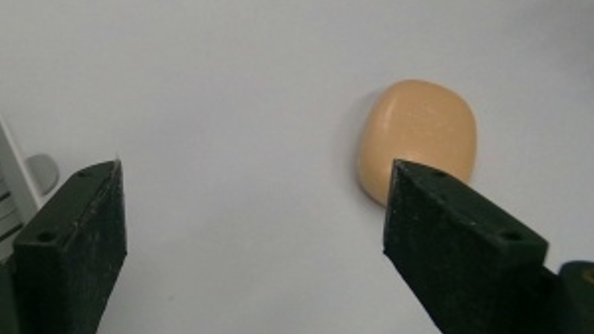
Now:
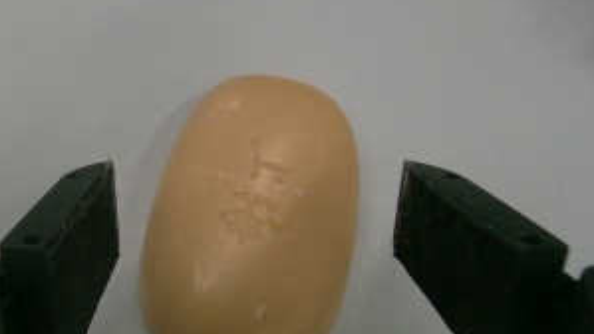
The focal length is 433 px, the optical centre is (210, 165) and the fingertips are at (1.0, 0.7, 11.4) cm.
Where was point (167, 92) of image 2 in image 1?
[355, 88]
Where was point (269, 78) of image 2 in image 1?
[424, 83]
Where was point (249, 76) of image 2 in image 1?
[414, 80]
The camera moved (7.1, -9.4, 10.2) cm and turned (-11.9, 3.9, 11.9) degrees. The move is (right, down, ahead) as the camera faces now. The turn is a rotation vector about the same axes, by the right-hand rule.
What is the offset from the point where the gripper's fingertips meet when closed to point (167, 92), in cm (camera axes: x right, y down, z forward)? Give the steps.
In image 1: (355, 88)
Lens distortion: small
With the camera's turn undone = (355, 88) rotated by (11.9, -3.9, -11.9) degrees = (302, -34)
Parallax in x = 302 − 167 = 135 px
Pixels from centre = 302 − 210 = 92 px
Depth = (focal length × move right − pixels from centre × move ahead) / parallax = (433 × 7.1 − 92 × 10.2) / 135 = (3074.3 − 938.4) / 135 = 2135.9 / 135 = 15.8 cm
Right of the camera = (x − centre x) × depth / focal length = (167 − 210) × 15.8 / 433 = -1.6 cm
Down from the camera = (y − centre y) × depth / focal length = (92 − 165) × 15.8 / 433 = -2.7 cm
Offset = (right, down, depth) − fingertips = (-1.6, -2.7, 15.8) − (1.0, 0.7, 11.4) = (-2.6, -3.4, 4.4) cm
If I closed now, would that point be between the fingertips? no
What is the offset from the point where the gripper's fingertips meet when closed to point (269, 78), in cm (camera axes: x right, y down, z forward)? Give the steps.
In image 1: (424, 83)
Lens distortion: small
With the camera's turn undone = (424, 83) rotated by (11.9, -3.9, -11.9) degrees = (371, -53)
Parallax in y = -53 − 78 = -131 px
Pixels from centre = -53 − 165 = -218 px
Depth = (focal length × move down − pixels from centre × move ahead) / parallax = (433 × (-9.4) − (-218) × 10.2) / (-131) = (-4070.2 − (-2223.6)) / (-131) = -1846.6 / (-131) = 14.1 cm
Right of the camera = (x − centre x) × depth / focal length = (269 − 210) × 14.1 / 433 = 1.9 cm
Down from the camera = (y − centre y) × depth / focal length = (78 − 165) × 14.1 / 433 = -2.8 cm
Offset = (right, down, depth) − fingertips = (1.9, -2.8, 14.1) − (1.0, 0.7, 11.4) = (0.9, -3.5, 2.7) cm
If I closed now, would that point be between the fingertips? no
